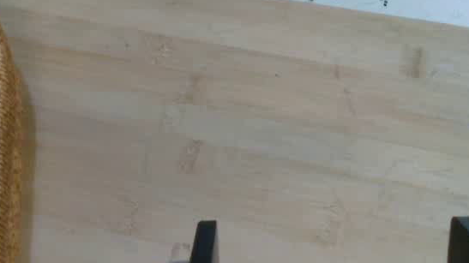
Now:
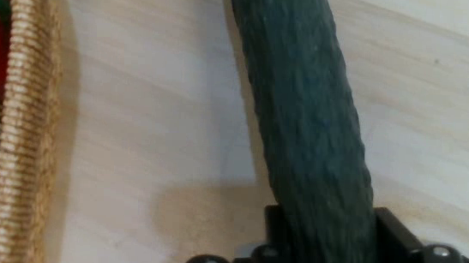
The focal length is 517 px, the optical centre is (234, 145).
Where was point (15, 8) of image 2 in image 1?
out of view
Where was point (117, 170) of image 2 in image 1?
[69, 180]
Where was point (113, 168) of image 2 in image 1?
[65, 178]
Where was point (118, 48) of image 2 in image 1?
[63, 98]
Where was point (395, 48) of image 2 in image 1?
[251, 72]
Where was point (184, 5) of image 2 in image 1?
[107, 64]
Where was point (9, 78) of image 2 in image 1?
out of view
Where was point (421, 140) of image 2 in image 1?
[275, 125]
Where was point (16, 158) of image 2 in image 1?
out of view
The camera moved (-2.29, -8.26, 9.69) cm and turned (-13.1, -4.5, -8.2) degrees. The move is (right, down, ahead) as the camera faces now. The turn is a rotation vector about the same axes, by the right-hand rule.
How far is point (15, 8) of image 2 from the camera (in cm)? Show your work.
In image 1: out of view, so can't triangulate
Depth by eye ≈ 18.2 cm
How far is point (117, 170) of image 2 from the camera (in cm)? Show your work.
In image 1: (69, 180)
Lens distortion: small
Corrected for the turn = (69, 180) rotated by (13.1, 4.5, 8.2) degrees = (116, 41)
Parallax in y = 41 − 170 = -129 px
Pixels from centre = 41 − 145 = -104 px
Depth = (focal length × move down − pixels from centre × move ahead) / parallax = (517 × (-8.26) − (-104) × 9.69) / (-129) = (-4270.42 − (-1007.76)) / (-129) = -3262.66 / (-129) = 25.3 cm
